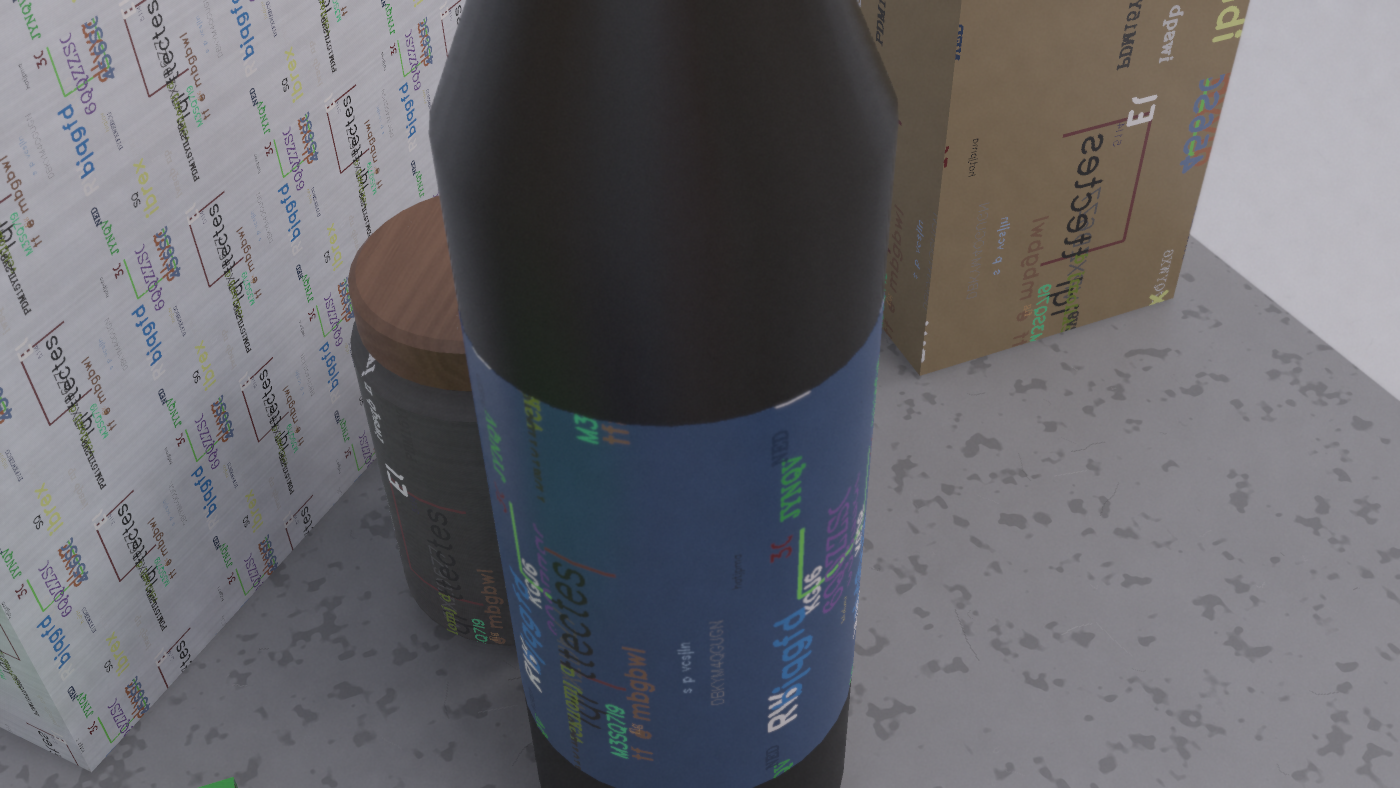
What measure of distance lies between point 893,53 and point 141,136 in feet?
0.68

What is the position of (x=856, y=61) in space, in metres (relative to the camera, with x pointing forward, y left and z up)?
(0.220, -0.023, 0.050)

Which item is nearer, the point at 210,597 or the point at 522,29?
the point at 522,29

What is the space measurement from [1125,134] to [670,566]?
0.24 meters

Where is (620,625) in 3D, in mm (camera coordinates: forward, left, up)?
(272, 15, -43)

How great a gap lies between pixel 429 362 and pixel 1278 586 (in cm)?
23.8

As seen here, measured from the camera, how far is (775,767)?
1.019 feet

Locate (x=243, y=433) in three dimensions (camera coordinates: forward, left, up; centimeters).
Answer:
(37.9, 11.8, -1.0)

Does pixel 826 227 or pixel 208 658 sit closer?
pixel 826 227

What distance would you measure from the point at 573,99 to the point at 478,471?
149 millimetres

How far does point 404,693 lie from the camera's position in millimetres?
379

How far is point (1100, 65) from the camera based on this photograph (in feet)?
1.34

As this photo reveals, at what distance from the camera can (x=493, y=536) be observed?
35.3cm

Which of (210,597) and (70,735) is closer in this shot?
(70,735)

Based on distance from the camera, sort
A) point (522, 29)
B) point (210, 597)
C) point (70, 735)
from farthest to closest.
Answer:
point (210, 597) → point (70, 735) → point (522, 29)

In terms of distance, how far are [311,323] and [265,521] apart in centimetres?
5.6

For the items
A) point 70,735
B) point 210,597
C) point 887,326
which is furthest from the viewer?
point 887,326

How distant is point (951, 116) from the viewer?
39.9cm

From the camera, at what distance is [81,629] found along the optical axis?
0.34 m

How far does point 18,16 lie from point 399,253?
0.310 ft

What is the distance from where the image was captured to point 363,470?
437mm

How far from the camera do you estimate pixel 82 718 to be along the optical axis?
1.161ft

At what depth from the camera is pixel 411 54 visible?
1.304 ft
